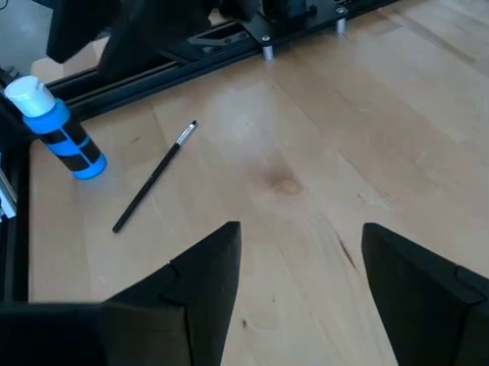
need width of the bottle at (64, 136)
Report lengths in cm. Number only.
3.2

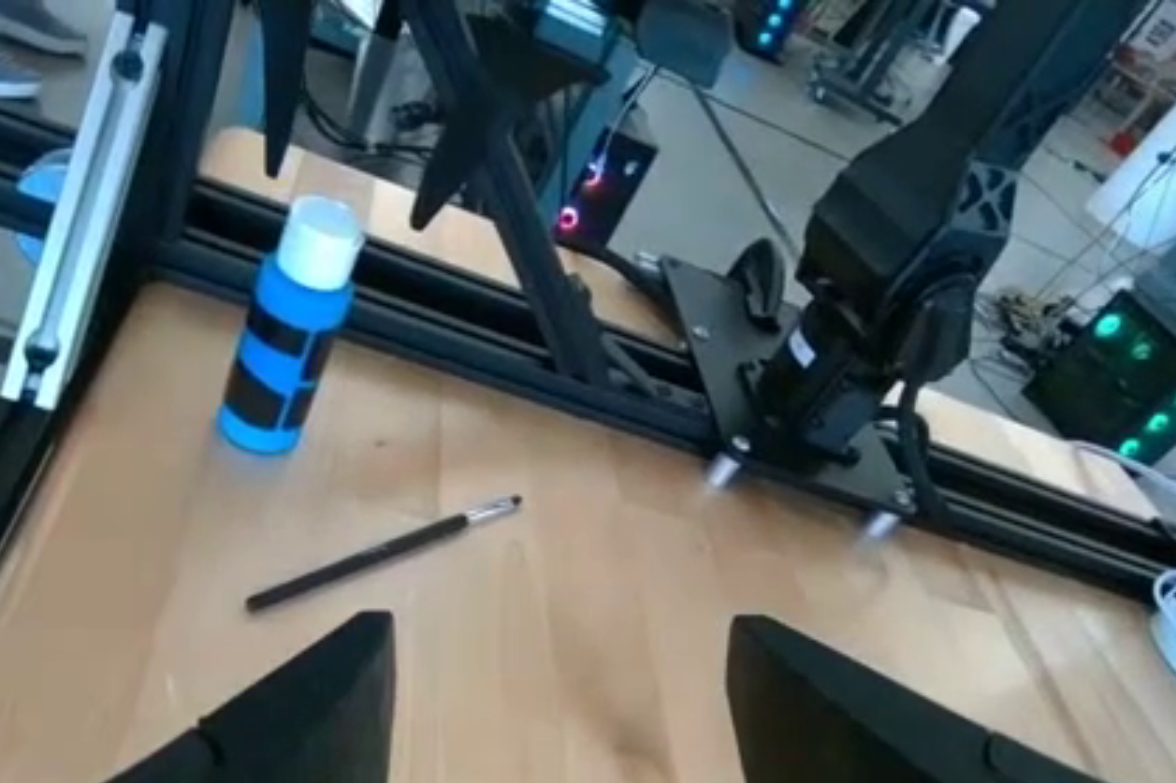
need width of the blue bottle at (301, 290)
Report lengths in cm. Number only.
3.1

